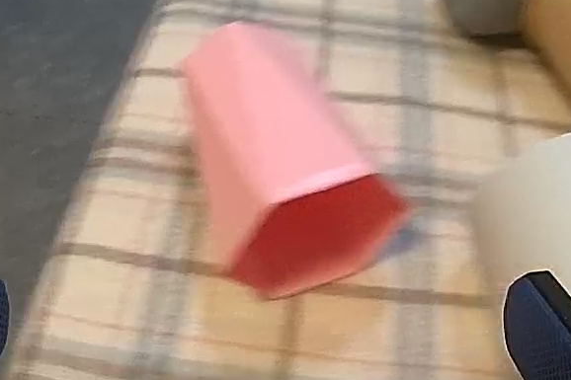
Question: Not the length, the width: how wide is the pink cup at pixel <301, 208> in inches? Use a full sentence.
Answer: The width across the pink cup at pixel <301, 208> works out to 2.1 inches.

Question: how long is the pink cup at pixel <301, 208>
(in inches) Use a full sentence.
Answer: The longest side of the pink cup at pixel <301, 208> is approximately 4.2 inches.

